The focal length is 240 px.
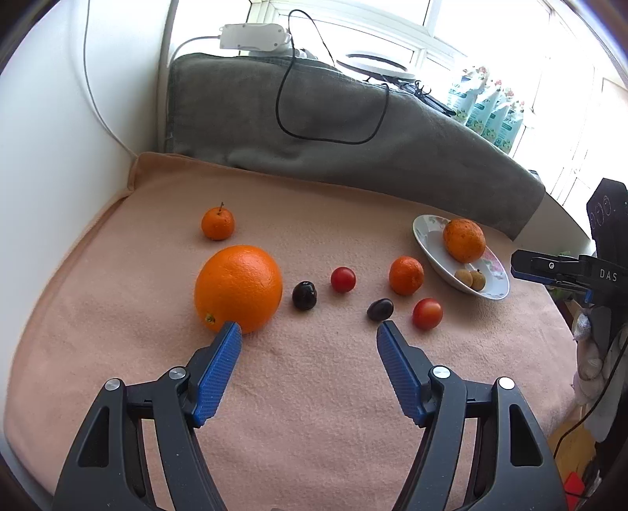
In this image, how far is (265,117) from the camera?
30.4 centimetres

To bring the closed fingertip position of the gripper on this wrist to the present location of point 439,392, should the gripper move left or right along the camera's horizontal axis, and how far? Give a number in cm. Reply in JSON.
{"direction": "right", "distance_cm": 4.3}

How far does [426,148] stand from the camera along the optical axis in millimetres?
325

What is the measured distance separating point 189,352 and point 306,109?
0.325 m

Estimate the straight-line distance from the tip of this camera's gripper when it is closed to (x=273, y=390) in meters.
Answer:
0.064

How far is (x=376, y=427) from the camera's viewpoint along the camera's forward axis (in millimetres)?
140

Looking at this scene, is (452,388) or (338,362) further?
(338,362)

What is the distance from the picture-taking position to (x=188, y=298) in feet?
0.616

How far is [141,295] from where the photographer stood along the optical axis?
17.4 centimetres

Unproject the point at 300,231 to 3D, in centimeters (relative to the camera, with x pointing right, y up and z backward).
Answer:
(-1.1, 3.6, -29.2)

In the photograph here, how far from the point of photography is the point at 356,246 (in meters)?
0.294

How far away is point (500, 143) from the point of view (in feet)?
1.552

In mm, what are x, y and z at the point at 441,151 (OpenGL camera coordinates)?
(221, 183, -331)

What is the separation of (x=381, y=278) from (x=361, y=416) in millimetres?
155

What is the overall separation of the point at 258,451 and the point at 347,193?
0.361m

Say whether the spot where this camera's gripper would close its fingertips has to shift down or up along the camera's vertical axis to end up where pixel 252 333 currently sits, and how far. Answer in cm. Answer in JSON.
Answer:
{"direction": "down", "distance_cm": 2.2}

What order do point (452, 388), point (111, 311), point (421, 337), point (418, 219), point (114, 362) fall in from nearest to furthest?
point (452, 388), point (114, 362), point (111, 311), point (421, 337), point (418, 219)

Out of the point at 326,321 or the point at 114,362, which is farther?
the point at 326,321

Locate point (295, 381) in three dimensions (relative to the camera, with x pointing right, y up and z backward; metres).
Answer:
(-0.010, -0.087, -0.159)

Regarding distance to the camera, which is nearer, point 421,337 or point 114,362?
point 114,362

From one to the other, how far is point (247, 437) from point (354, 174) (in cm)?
35.9

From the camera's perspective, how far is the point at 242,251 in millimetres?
169

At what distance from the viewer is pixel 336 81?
0.266 meters

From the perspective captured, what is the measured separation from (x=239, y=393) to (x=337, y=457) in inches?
3.16

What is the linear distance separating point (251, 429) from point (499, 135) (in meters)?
0.827

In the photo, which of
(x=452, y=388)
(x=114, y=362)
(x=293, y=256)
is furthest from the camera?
(x=293, y=256)

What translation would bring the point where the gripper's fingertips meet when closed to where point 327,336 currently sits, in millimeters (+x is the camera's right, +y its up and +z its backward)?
(15, -27, -63)
